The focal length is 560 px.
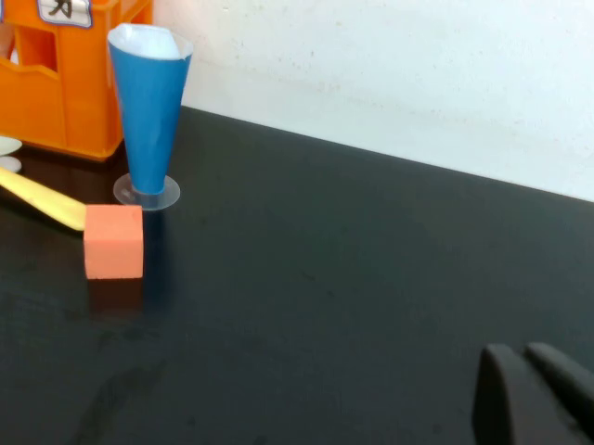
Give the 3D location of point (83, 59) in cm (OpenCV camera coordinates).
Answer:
(-15.5, -12.8, 41.6)

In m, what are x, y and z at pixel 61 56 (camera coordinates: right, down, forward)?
(-0.170, -0.130, 0.414)

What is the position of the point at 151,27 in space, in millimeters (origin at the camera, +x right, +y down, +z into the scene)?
(-99, -144, 394)

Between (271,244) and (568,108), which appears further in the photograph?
(568,108)

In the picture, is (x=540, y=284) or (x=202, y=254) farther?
(x=540, y=284)

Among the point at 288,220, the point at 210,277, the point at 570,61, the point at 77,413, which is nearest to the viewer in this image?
the point at 77,413

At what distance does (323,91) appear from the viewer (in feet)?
1.850

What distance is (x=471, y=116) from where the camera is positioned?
56.8 cm

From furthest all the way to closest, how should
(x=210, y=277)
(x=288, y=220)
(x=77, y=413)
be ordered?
(x=288, y=220), (x=210, y=277), (x=77, y=413)

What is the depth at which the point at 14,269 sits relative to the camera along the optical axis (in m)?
0.367

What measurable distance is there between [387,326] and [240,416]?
0.431ft

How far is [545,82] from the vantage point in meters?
0.541

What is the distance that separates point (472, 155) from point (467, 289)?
19.8cm

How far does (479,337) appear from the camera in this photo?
16.32 inches

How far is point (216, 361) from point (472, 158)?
380 millimetres

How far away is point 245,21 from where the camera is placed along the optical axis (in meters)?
0.526

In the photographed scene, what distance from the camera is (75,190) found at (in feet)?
1.456

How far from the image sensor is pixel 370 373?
366mm

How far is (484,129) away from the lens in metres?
0.576

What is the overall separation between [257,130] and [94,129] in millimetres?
173

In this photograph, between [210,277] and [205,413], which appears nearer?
[205,413]

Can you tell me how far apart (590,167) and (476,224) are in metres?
0.165

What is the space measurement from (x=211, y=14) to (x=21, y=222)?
0.258 metres
